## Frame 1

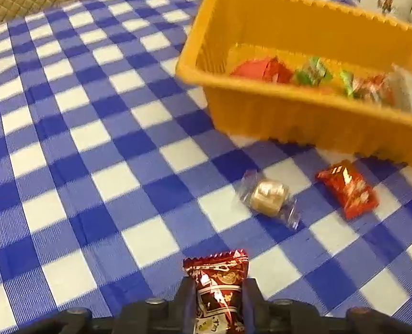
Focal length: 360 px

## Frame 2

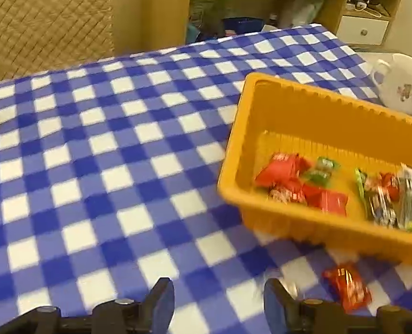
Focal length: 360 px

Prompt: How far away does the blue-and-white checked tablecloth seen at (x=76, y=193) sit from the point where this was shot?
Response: 13.4 in.

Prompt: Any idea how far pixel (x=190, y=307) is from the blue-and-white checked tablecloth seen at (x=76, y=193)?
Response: 6.4 in.

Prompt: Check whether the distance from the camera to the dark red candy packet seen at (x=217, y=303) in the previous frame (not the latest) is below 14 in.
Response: Yes.

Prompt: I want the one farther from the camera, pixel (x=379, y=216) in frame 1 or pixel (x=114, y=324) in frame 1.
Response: Pixel (x=379, y=216) in frame 1.

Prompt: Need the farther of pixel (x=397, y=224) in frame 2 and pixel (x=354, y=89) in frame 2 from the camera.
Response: Pixel (x=354, y=89) in frame 2.

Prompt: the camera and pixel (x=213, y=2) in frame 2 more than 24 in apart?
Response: Yes.

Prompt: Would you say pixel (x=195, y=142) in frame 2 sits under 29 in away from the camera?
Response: Yes.

